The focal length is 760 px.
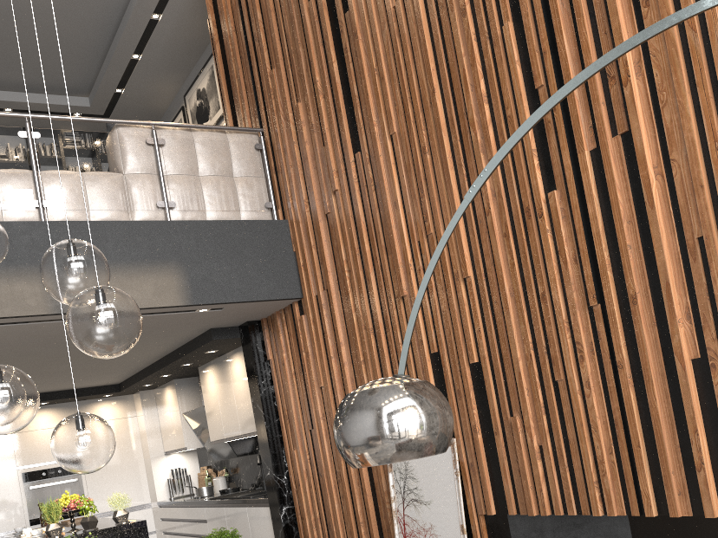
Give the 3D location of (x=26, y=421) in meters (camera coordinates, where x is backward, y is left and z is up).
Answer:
(-2.49, 1.11, -0.50)

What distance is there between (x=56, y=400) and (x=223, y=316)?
155 inches

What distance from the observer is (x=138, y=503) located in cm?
919

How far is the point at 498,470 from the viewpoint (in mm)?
3976

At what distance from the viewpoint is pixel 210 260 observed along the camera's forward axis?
546 cm

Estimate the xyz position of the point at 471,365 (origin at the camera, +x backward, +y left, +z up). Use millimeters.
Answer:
(-4148, -618, -525)

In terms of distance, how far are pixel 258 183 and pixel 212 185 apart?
372 mm

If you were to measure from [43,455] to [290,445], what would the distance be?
429 centimetres

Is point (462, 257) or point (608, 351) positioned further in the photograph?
point (462, 257)

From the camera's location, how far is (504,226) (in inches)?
153

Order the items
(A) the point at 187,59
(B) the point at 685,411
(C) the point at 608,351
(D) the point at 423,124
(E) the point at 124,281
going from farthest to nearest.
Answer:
1. (A) the point at 187,59
2. (E) the point at 124,281
3. (D) the point at 423,124
4. (C) the point at 608,351
5. (B) the point at 685,411

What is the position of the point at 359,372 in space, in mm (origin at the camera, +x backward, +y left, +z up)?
(-5128, -3, -703)

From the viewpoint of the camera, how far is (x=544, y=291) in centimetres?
366

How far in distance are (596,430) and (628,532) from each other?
82 cm

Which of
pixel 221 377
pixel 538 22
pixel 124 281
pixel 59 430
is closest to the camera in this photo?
pixel 59 430

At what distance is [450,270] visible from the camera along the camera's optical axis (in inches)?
168

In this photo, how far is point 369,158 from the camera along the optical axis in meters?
4.94

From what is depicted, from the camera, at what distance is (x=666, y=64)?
123 inches

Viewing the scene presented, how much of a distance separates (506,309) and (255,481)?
494 cm

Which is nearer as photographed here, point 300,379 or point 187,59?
point 300,379

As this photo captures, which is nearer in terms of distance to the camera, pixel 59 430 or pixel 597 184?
pixel 59 430

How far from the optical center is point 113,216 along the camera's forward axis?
209 inches

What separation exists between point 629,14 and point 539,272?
113cm
